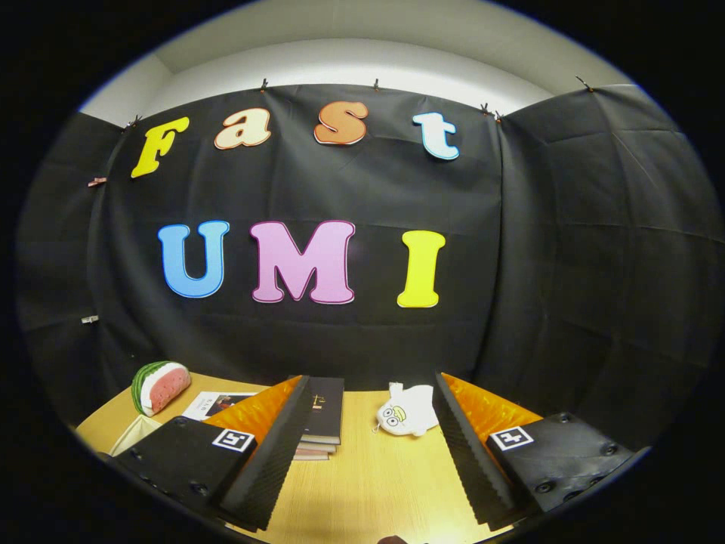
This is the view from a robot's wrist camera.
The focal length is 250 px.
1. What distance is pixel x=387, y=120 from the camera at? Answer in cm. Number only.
83.1
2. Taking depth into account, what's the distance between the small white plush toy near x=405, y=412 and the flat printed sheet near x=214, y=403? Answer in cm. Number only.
51.9
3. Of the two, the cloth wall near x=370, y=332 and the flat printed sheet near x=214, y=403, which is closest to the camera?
flat printed sheet
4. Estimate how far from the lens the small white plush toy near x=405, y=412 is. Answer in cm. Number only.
49.0
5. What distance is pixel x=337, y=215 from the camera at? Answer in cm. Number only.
81.7
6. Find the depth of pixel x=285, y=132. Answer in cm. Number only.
76.4
